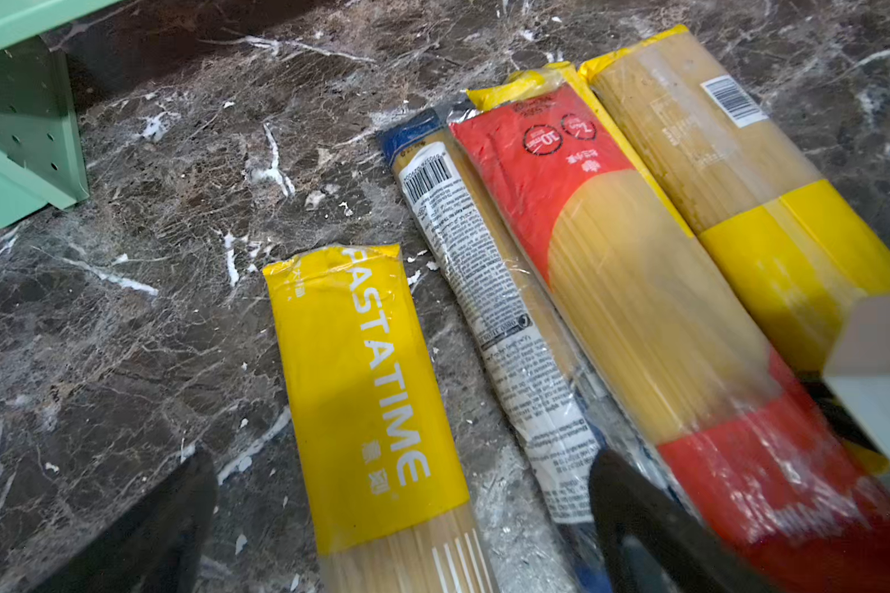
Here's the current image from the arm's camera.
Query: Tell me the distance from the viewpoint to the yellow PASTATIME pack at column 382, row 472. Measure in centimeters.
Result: From where the picture was taken, the yellow PASTATIME pack at column 382, row 472 is about 18.4 centimetres away.
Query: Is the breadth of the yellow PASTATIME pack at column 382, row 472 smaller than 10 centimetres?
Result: yes
